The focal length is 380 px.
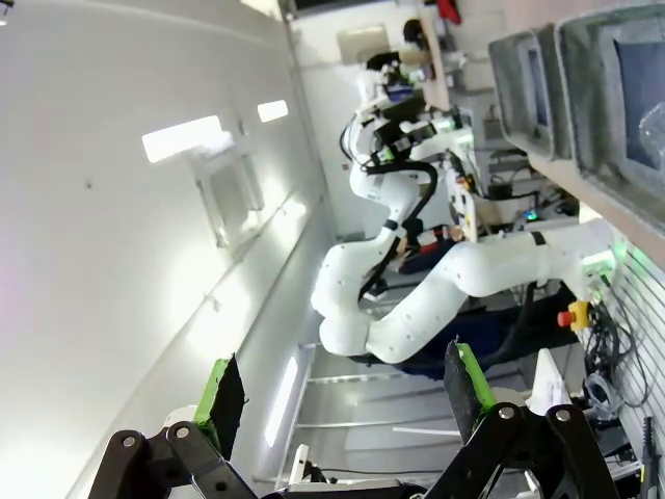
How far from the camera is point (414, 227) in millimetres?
982

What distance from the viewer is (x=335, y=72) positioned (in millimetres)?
5532

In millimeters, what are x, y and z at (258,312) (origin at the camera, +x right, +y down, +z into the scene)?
(-635, 463, 3290)

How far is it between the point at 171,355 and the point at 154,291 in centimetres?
40.1

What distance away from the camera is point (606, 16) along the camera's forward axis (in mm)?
264

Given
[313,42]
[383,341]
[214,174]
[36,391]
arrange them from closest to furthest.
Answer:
[383,341]
[36,391]
[214,174]
[313,42]

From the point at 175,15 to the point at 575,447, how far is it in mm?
3406

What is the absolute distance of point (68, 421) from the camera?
130.0cm

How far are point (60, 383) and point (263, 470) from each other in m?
2.029

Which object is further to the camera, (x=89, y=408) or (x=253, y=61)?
(x=253, y=61)

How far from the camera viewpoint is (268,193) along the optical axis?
3.932m

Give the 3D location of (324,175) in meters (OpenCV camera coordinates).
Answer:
(-0.088, -1.387, 6.103)

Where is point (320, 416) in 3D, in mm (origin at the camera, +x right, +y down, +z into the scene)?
(-98, 1611, 3686)

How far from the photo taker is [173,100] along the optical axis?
7.989 ft

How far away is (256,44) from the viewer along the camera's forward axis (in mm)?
4112

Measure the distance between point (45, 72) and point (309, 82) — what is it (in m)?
4.890

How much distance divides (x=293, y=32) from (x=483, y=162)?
16.111ft

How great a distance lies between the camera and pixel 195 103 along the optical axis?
8.956ft

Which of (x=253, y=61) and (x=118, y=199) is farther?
(x=253, y=61)

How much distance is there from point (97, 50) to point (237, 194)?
5.802 feet

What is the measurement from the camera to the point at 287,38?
539.1 cm

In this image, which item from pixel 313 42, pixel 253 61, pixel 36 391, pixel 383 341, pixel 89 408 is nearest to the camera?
pixel 383 341

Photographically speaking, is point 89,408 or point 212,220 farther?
point 212,220
